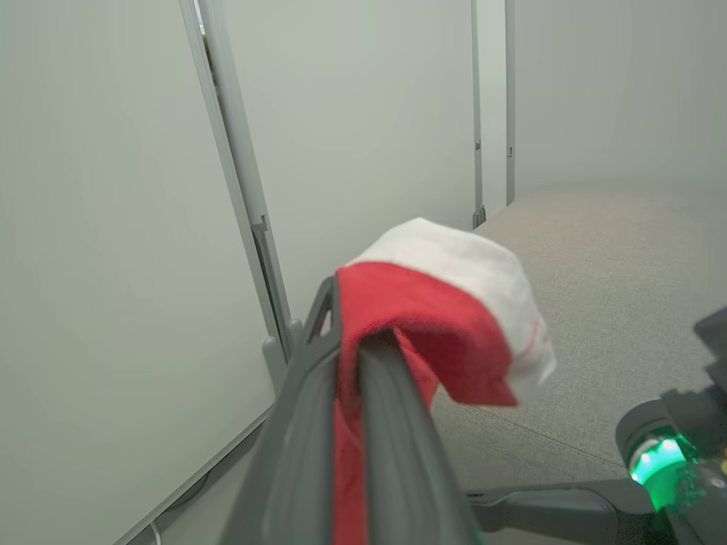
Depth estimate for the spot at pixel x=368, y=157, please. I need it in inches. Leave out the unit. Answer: 36.5
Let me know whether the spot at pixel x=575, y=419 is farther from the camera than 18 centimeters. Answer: Yes.
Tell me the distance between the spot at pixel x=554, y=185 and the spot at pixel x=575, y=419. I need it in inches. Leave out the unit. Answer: 41.2
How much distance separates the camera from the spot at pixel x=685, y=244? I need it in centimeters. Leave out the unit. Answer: 71.1
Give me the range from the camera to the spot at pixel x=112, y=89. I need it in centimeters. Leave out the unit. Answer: 48.8
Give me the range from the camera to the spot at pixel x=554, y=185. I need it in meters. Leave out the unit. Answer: 1.237
